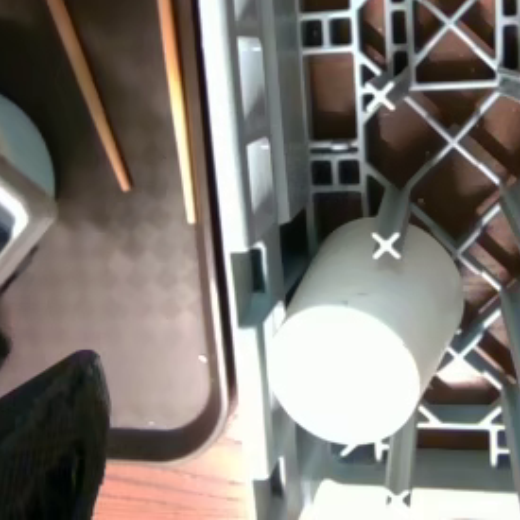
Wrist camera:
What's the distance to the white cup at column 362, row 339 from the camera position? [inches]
about 8.9 inches
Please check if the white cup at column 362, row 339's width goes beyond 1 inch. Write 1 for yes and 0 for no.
1
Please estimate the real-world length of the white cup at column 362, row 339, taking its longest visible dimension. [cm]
about 9.6 centimeters
